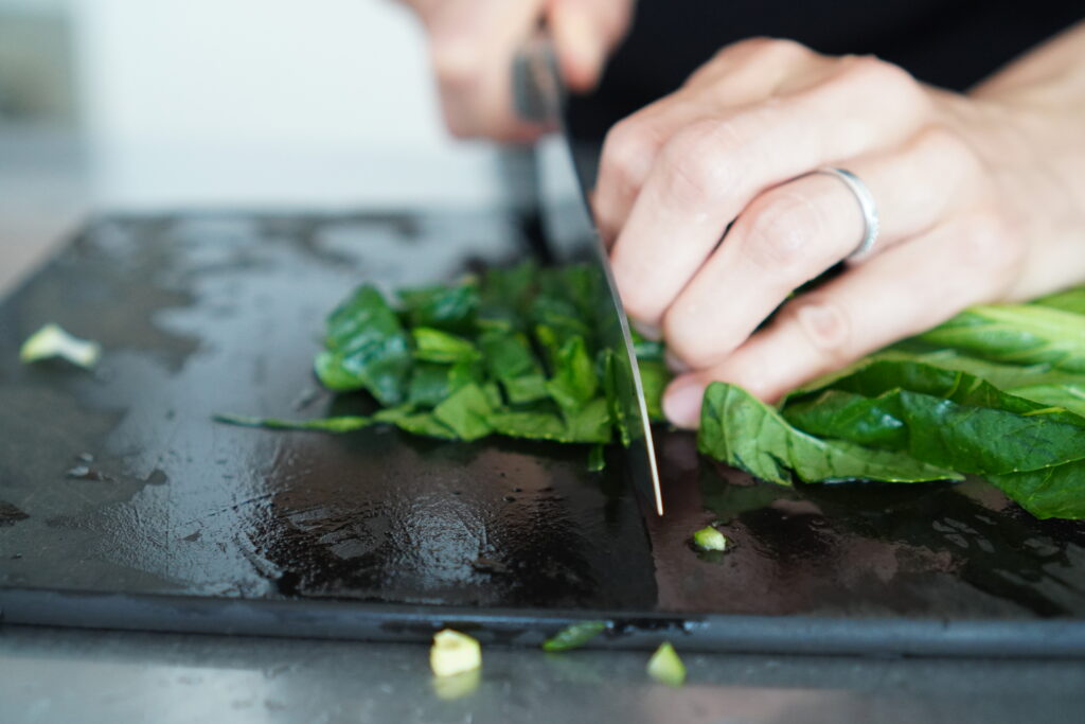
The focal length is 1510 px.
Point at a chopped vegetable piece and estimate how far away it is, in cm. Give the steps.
Position in the image: (59, 348)
Edges: (23, 343), (101, 352)
Span in pixels = √((101 - 23)² + (352 - 343)²) = 79 px
Physical span ≈ 1.9 cm
Depth = focal length · physical span / span in pixels = 1510 · 1.9 / 79 = 36.3 cm
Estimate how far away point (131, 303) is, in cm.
41.0
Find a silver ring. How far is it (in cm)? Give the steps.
Position in the image: (864, 209)
Edges: (845, 169), (872, 250)
Span in pixels = √((872 - 845)² + (250 - 169)²) = 85 px
Physical span ≈ 1.8 cm
Depth = focal length · physical span / span in pixels = 1510 · 1.8 / 85 = 32.0 cm
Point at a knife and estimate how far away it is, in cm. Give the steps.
Position in the image: (584, 243)
Edges: (526, 45), (662, 513)
Span in pixels = √((662 - 526)² + (513 - 45)²) = 487 px
Physical span ≈ 13.0 cm
Depth = focal length · physical span / span in pixels = 1510 · 13.0 / 487 = 40.3 cm
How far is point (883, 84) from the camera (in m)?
0.33
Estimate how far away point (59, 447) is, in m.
0.33
